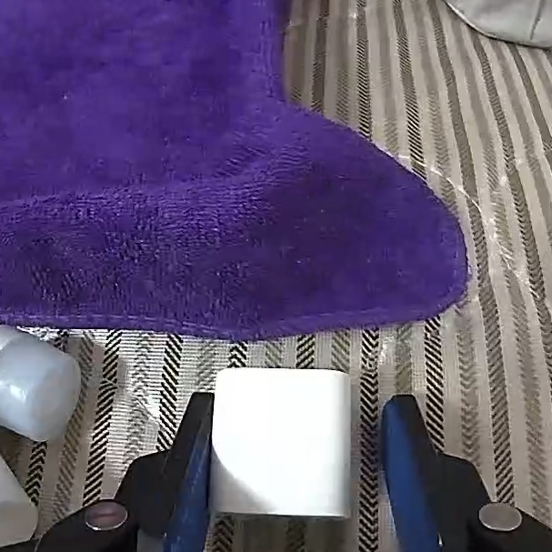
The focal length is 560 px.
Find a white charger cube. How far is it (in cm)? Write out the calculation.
Pixel: (279, 422)
Endpoints: (212, 440), (351, 444)
Apparent span = √((351 − 212)² + (444 − 440)²) = 139 px
Actual span ≈ 2.6 cm
Depth = focal length × actual span ÷ apparent span = 560 × 2.6 ÷ 139 = 10.5 cm
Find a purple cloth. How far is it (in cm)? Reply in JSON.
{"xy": [31, 118], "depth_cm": 17.7}
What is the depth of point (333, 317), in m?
0.134
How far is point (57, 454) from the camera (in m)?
0.120
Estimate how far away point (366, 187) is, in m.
0.127
